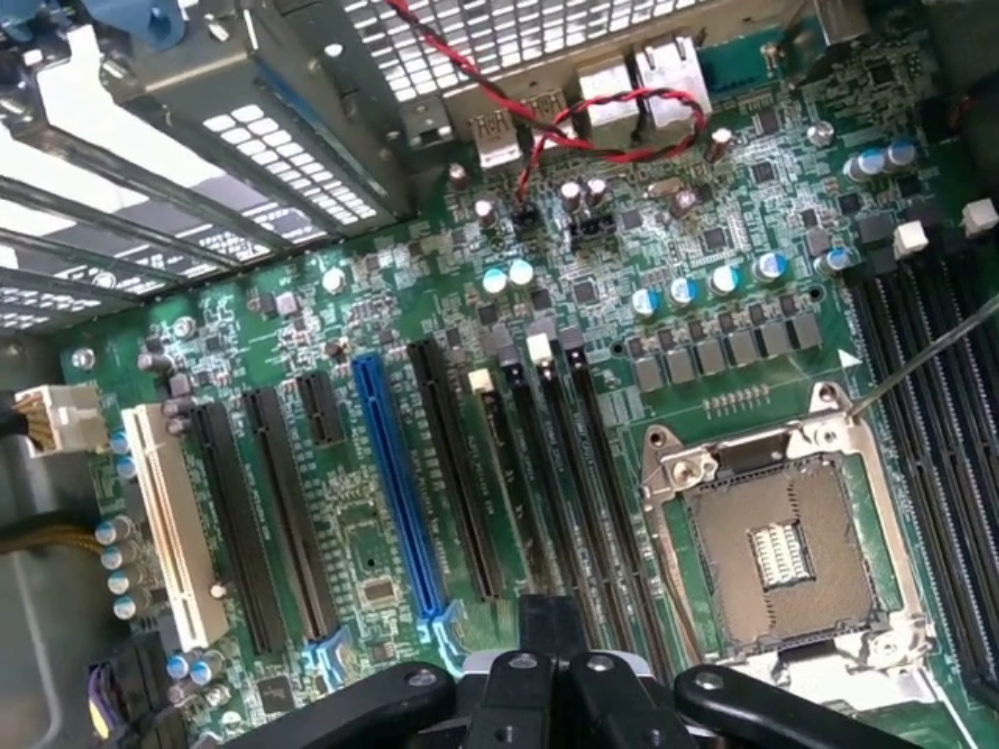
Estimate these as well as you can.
To tow the square processor socket toward the nearer side edge of the picture, do you pull it right? Answer: yes
If I add a logo on one half, which half keeps it off the square processor socket, right or left? Answer: left
